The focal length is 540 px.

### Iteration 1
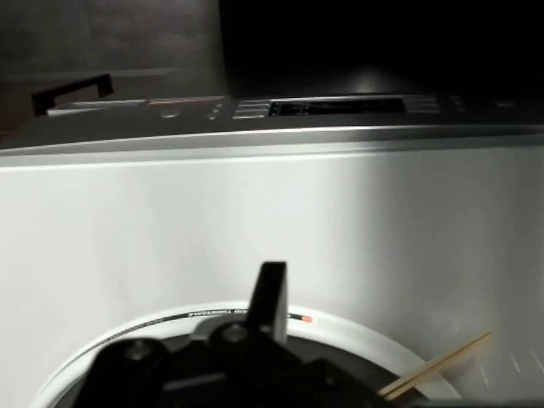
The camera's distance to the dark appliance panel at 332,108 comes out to 497 millimeters.
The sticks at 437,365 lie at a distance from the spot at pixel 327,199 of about 177 millimeters.

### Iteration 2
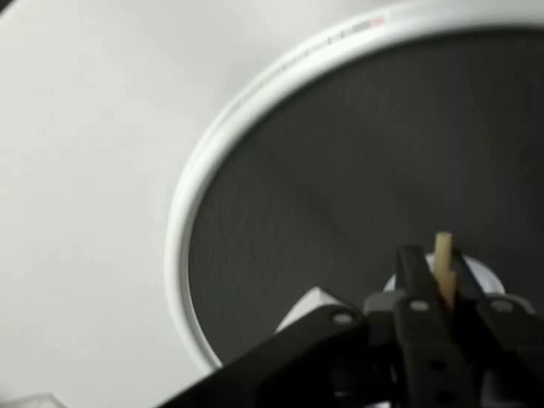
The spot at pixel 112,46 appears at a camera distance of 352 millimeters.
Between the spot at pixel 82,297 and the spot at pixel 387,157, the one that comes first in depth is the spot at pixel 387,157.
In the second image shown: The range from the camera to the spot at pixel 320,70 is 333 millimeters.
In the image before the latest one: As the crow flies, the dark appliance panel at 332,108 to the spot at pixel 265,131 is 86 millimeters.
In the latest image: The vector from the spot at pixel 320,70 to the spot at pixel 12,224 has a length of 274 millimeters.
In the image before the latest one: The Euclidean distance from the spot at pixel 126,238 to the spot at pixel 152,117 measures 132 millimeters.
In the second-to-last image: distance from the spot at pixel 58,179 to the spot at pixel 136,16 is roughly 884 millimeters
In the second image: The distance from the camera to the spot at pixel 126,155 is 396 millimeters.
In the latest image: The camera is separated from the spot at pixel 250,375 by 100 millimeters.
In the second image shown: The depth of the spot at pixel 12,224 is 444 millimeters.
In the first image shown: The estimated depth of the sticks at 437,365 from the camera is 447 millimeters.
